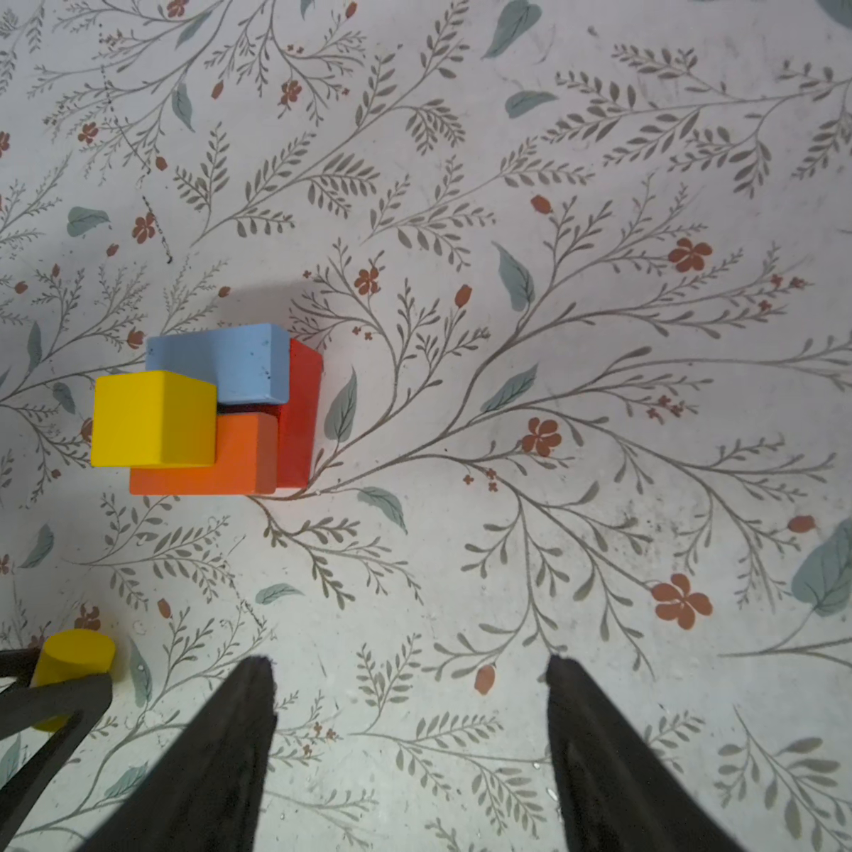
Query: With sorted(objs, key=lambda o: -o.x), would the light blue brick seen at (x=237, y=359) appear after or before a detection at the image's centre column?
Result: after
Query: Scanning the camera image from right to left, does the light blue brick seen at (x=237, y=359) show up later than the gripper?
Result: yes
Query: Suppose a toy car drives from the yellow block seen at (x=152, y=410) straight to the photo's right side. Does it have to cross the middle of the photo?
Result: yes
